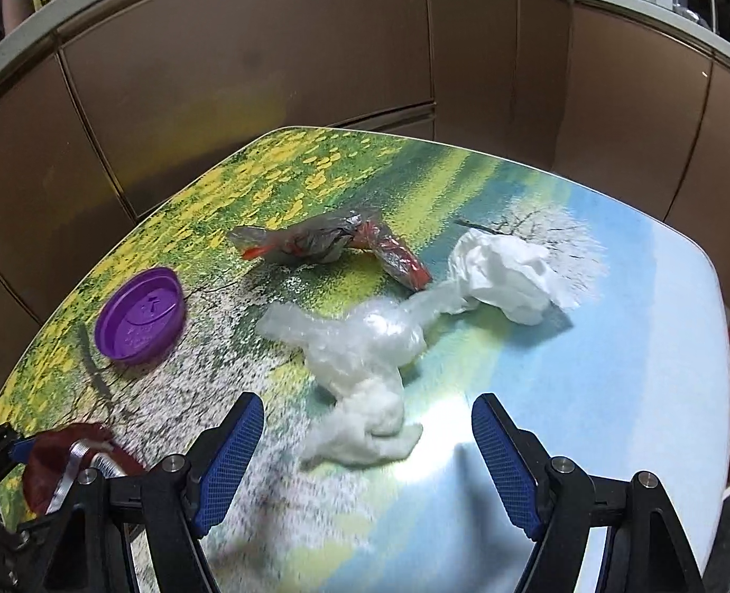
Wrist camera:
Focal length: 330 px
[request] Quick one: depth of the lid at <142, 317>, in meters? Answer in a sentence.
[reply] I'd say 0.211 metres.
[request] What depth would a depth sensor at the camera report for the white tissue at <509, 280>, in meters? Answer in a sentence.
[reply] The camera is 0.159 metres from the white tissue at <509, 280>.
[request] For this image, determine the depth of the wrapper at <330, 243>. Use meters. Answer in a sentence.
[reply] I'd say 0.202 metres.
